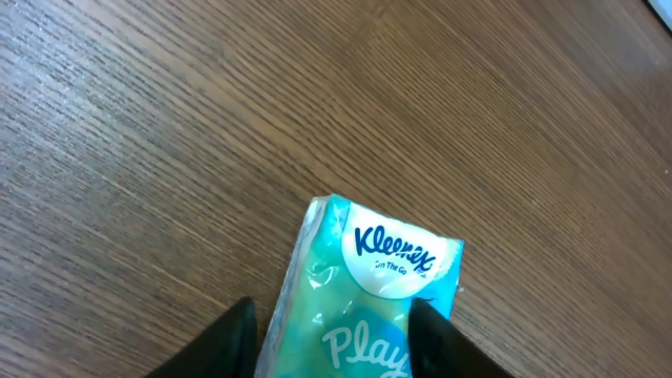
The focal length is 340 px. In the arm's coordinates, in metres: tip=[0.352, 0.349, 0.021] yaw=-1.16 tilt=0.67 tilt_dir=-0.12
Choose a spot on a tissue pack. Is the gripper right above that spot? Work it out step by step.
Tissue pack: at (380, 260)
Going straight down, the gripper lands at: (332, 313)
Error right in the image ≈ 0.013 m
Error up in the image ≈ 0.015 m
Image right, in the arm's axes = (cos(yaw), sin(yaw)) = (cos(-1.16), sin(-1.16)) = (0.399, -0.917)
Image up, in the arm's axes = (-sin(yaw), cos(yaw)) = (0.917, 0.399)
Move = error right · image right + error up · image up = 0.013 · (0.399, -0.917) + 0.015 · (0.917, 0.399) = (0.019, -0.006) m
Goal = tip + move = (0.352, 0.349) + (0.019, -0.006) = (0.371, 0.343) m
Length of the move = √(0.019² + (-0.006)²) = 0.01992 m
Lined up (within 0.02 m)? 0.01992 < 0.02, so yes
